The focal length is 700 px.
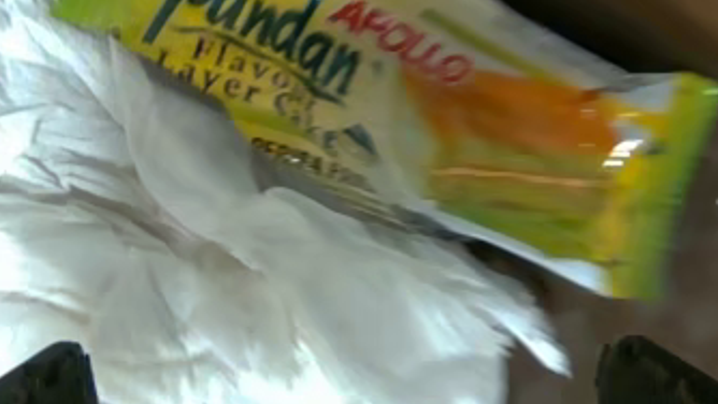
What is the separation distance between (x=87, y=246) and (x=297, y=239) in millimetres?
37

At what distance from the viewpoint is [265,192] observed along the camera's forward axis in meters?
0.134

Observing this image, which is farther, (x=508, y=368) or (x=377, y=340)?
(x=508, y=368)

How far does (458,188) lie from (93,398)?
3.22 inches

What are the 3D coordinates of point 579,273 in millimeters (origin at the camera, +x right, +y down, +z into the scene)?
(47, 15, 152)

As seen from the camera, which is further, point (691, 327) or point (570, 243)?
point (691, 327)

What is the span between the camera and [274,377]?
13.2cm

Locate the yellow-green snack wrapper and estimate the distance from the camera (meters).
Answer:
(381, 65), 0.144 meters

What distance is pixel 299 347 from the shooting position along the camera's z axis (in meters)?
0.131

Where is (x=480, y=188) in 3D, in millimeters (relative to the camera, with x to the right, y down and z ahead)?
(26, -3, 151)

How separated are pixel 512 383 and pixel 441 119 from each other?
6.5 centimetres

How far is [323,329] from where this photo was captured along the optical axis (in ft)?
0.428

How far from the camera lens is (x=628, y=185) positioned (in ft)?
0.509

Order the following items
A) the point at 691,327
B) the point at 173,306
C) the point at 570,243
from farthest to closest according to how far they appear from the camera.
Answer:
the point at 691,327
the point at 570,243
the point at 173,306

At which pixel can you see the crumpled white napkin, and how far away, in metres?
[190, 289], 0.124 metres

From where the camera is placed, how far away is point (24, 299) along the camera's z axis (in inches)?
4.76

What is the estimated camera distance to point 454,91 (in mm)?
150

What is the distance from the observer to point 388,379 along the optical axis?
138 mm
